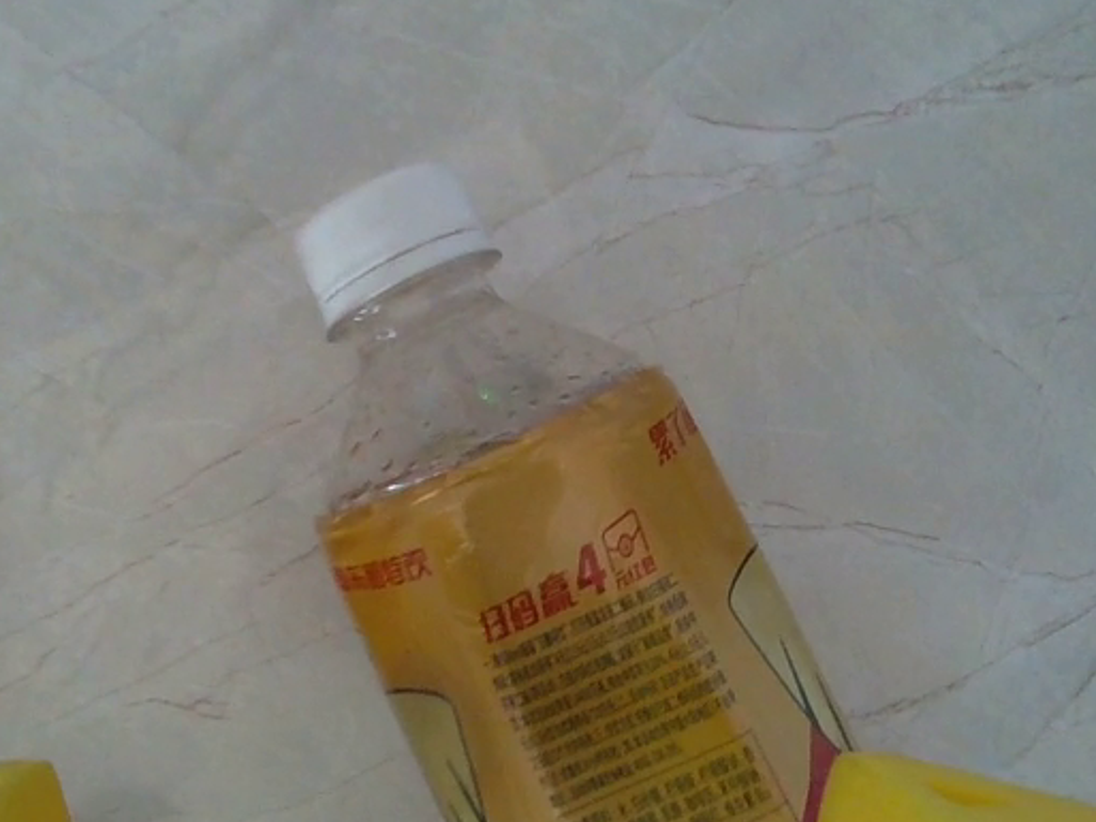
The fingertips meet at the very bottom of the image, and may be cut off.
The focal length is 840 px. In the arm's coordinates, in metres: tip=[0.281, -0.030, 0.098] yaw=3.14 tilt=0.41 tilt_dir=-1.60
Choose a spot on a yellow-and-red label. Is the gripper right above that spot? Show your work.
Yellow-and-red label: pixel (556, 654)
Going straight down, the gripper lands at: (438, 716)
Error right in the image ≈ 0.016 m
Error up in the image ≈ 0.011 m
Image right, in the arm's axes = (cos(yaw), sin(yaw)) = (cos(3.14), sin(3.14)) = (-1.000, 0.002)
Image up, in the arm's axes = (-sin(yaw), cos(yaw)) = (-0.002, -1.000)
Move = error right × image right + error up × image up = 0.016 × (-1.000, 0.002) + 0.011 × (-0.002, -1.000) = (-0.016, -0.011) m
Target = tip + move = (0.281, -0.030) + (-0.016, -0.011) = (0.265, -0.041) m
Length of the move = √((-0.016)² + (-0.011)²) = 0.019 m
Lined up (within 0.02 m)? 0.019 < 0.02, so yes
